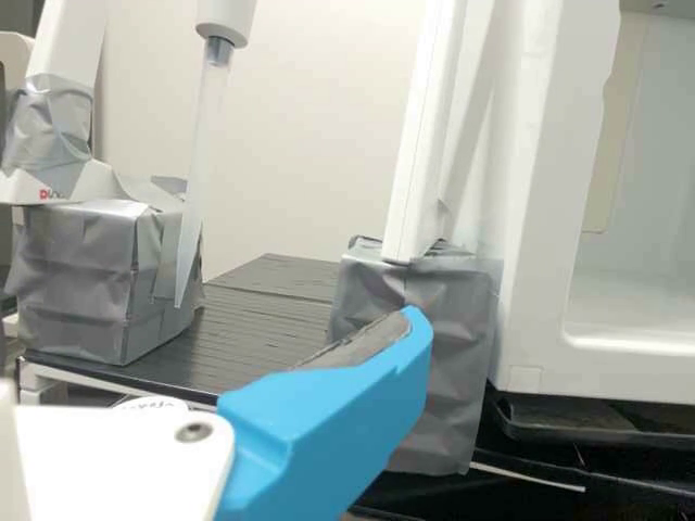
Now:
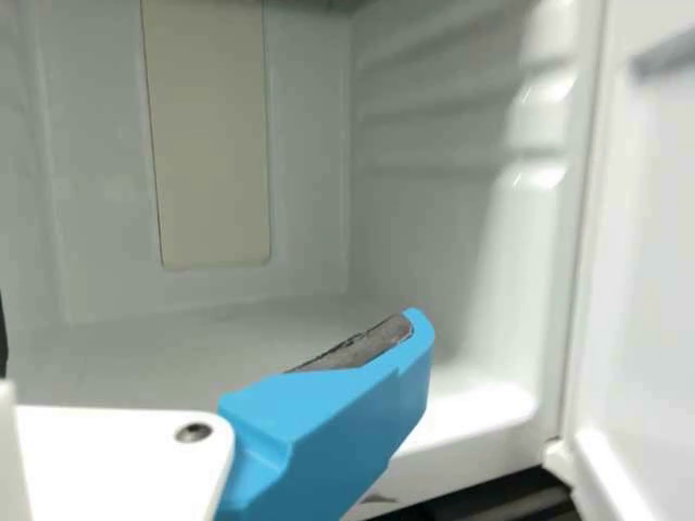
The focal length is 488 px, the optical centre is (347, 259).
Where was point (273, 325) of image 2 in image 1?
[620, 281]
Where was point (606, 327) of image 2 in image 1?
out of view
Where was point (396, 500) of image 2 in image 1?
out of view
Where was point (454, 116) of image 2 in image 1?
out of view
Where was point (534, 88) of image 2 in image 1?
out of view
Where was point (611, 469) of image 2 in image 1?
out of view
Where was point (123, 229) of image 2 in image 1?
hidden
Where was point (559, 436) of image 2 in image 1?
out of view
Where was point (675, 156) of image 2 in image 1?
out of view
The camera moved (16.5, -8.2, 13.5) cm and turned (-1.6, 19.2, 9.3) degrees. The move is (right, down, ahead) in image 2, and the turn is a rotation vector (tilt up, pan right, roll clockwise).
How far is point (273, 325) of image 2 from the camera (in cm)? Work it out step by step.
Same point in image 1: (620, 281)
Lens distortion: small
Corrected for the turn = (620, 281) rotated by (1.6, -19.2, -9.3) degrees = (433, 239)
Disparity in x = 433 − 273 = 160 px
Pixels from centre = 433 − 347 = 86 px
Depth = (focal length × move right − pixels from centre × move ahead) ÷ disparity = (488 × 16.5 − 86 × 13.5) ÷ 160 = (8052 − 1161) ÷ 160 = 6891 ÷ 160 = 43.1 cm
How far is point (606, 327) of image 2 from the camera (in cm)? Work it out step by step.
Same point in image 1: out of view, so can't triangulate
Depth by eye ≈ 24.4 cm
